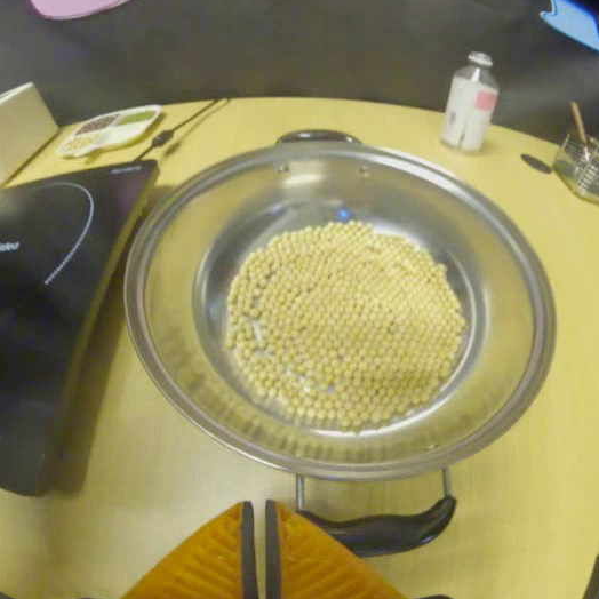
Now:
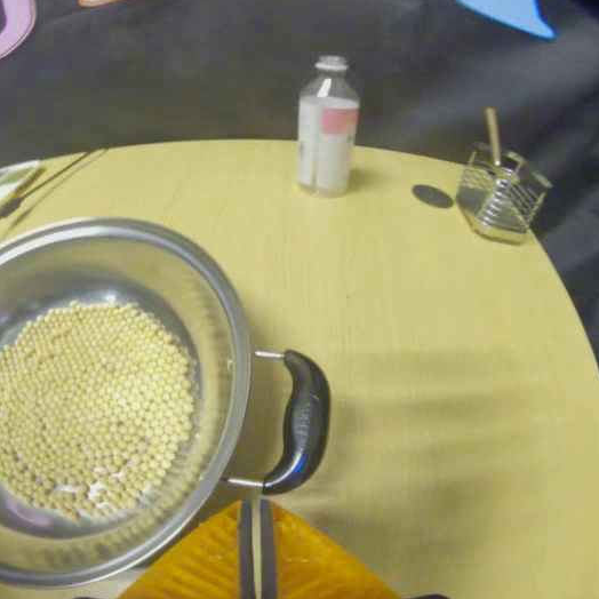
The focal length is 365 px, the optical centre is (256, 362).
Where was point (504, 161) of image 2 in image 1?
[588, 143]
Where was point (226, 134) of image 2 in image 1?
[352, 95]
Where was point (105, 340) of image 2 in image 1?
[371, 251]
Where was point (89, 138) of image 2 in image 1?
[211, 90]
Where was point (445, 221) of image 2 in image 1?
[549, 183]
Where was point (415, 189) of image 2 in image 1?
[522, 156]
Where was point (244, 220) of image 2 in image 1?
hidden
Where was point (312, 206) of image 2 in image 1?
[462, 163]
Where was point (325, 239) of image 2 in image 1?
[486, 190]
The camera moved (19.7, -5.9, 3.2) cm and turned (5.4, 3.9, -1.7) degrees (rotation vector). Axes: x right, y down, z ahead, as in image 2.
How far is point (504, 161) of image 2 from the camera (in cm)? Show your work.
Same point in image 1: (588, 143)
Lens distortion: too large to triangulate
Estimated depth ≈ 31.7 cm
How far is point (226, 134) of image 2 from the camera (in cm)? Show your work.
Same point in image 1: (352, 95)
Lens distortion: too large to triangulate
Estimated depth ≈ 48.6 cm
